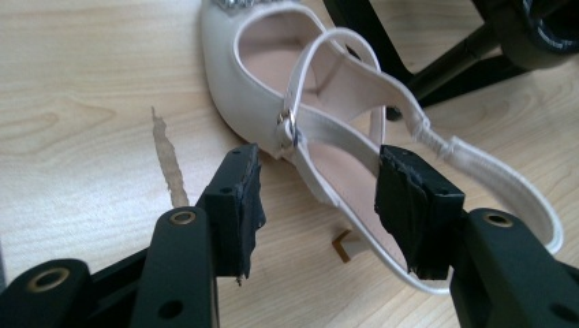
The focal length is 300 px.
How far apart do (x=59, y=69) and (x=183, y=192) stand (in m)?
0.09

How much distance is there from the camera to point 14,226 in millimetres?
128

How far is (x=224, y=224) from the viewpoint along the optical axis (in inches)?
2.97

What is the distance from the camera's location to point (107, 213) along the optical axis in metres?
0.14

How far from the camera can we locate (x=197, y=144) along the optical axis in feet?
0.56

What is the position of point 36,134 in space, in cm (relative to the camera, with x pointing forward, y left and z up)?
(14.2, 12.2, 1.4)

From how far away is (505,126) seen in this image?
0.993ft

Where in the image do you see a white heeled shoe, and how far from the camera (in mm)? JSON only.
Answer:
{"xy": [321, 129], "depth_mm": 131}

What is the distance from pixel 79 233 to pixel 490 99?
14.44 inches

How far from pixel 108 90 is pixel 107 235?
0.08 m

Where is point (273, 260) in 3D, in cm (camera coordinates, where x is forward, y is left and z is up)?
(16.7, 0.9, -5.4)

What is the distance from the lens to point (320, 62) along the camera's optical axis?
0.17 m

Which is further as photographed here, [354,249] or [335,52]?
[354,249]

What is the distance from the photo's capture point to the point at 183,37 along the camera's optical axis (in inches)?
7.48

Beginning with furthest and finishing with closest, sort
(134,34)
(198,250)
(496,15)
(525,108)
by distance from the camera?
(525,108) → (134,34) → (496,15) → (198,250)

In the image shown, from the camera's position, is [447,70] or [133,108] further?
[447,70]

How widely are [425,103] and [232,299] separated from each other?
0.687 feet

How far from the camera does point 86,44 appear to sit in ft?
0.54
